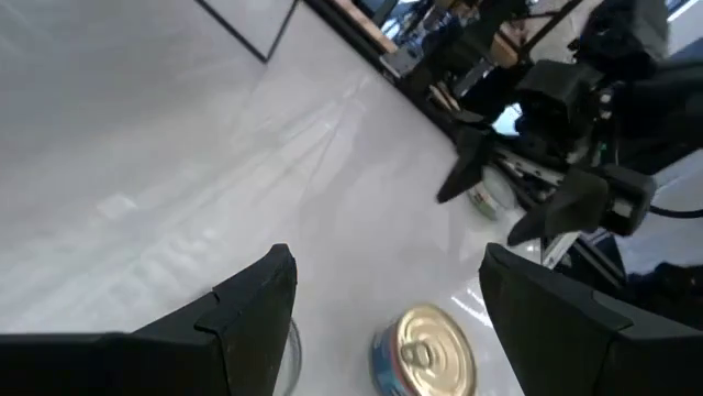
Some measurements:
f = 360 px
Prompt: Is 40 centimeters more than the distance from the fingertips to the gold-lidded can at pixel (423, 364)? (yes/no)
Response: yes

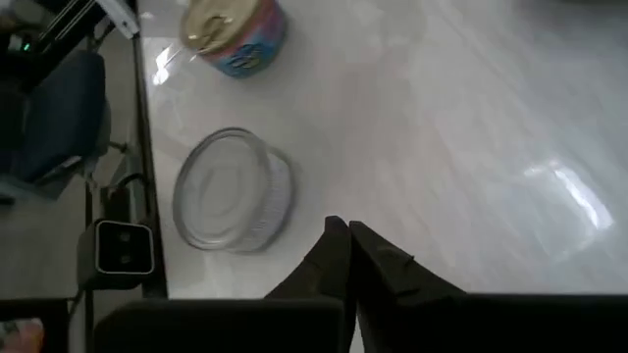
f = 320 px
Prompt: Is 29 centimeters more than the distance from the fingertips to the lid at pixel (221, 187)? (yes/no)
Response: yes

